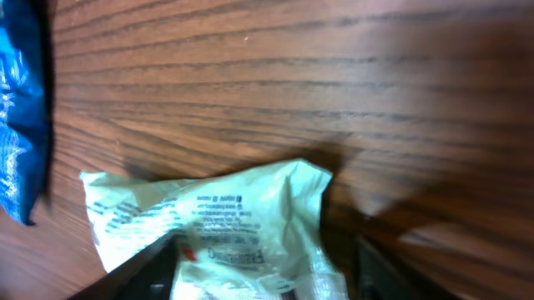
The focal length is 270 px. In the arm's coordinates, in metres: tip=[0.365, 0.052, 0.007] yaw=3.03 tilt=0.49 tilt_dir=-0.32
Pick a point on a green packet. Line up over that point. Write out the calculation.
Green packet: at (242, 216)
Going straight down, the gripper lands at: (264, 247)
Offset right in the picture: about -0.008 m
Offset up in the picture: about 0.011 m
Picture right, in the arm's axes = (cos(yaw), sin(yaw)) = (cos(3.03), sin(3.03)) = (-0.994, 0.111)
Picture up, in the arm's axes = (-sin(yaw), cos(yaw)) = (-0.111, -0.994)
Move = offset right * picture right + offset up * picture up = -0.008 * (-0.994, 0.111) + 0.011 * (-0.111, -0.994) = (0.007, -0.012) m
New position = tip + move = (0.365, 0.052) + (0.007, -0.012) = (0.372, 0.040) m
Length of the move = sqrt(0.007^2 + (-0.012)^2) = 0.014 m
Lined up to begin with (within 0.02 m)? 0.014 < 0.02, so yes
